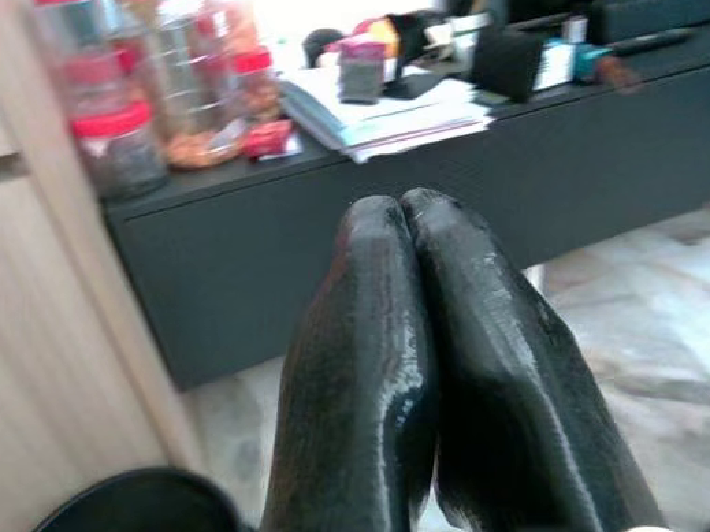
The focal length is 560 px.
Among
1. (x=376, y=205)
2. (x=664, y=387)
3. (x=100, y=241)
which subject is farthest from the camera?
(x=664, y=387)

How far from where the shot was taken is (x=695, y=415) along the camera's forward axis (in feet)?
3.347

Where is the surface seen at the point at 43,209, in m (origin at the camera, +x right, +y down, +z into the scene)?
(-0.293, -0.053, 0.519)

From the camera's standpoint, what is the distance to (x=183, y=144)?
80.0 cm

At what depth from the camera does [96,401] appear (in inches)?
25.48

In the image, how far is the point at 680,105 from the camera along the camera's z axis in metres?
0.978

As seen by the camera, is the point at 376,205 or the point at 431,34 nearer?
the point at 376,205

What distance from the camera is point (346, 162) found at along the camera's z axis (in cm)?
80.0

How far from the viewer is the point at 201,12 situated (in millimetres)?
734

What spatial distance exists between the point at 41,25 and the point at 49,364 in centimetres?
38.0

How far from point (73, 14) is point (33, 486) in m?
0.565

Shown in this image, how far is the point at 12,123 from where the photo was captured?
0.474 meters

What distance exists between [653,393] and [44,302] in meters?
1.043

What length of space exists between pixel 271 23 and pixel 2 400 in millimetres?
776

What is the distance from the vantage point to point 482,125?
0.801 meters

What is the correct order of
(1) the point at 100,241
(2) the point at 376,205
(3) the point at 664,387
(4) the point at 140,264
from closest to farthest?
(2) the point at 376,205 → (1) the point at 100,241 → (4) the point at 140,264 → (3) the point at 664,387

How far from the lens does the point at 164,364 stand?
81.5 centimetres

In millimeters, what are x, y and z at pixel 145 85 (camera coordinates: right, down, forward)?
(-289, -249, 763)

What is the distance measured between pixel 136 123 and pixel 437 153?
0.427 m

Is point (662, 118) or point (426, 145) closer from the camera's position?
point (426, 145)

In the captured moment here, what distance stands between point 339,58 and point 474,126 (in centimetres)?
22.8

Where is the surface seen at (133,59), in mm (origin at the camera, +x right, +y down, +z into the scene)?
(-298, -278, 743)

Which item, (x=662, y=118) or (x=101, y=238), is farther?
(x=662, y=118)
